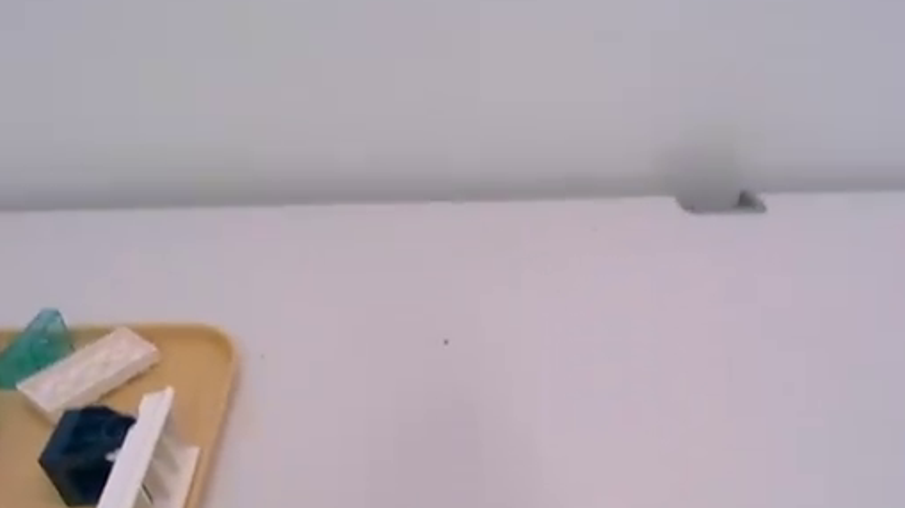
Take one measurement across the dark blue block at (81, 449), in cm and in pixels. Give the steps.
True size: about 4.2 cm
Edge pixels: (60, 496), (102, 406)
Size in the image = sqrt((102 - 60)^2 + (496 - 406)^2) = 99 px
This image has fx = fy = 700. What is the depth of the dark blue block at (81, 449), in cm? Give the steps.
Distance from the camera = focal length * true size / size in the image = 700 * 4.2 / 99 = 29.7 cm
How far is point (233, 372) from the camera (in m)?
0.37
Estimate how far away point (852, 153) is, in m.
0.57
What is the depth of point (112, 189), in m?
0.56
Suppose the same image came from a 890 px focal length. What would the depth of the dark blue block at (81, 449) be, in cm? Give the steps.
Distance from the camera = focal length * true size / size in the image = 890 * 4.2 / 99 = 37.8 cm
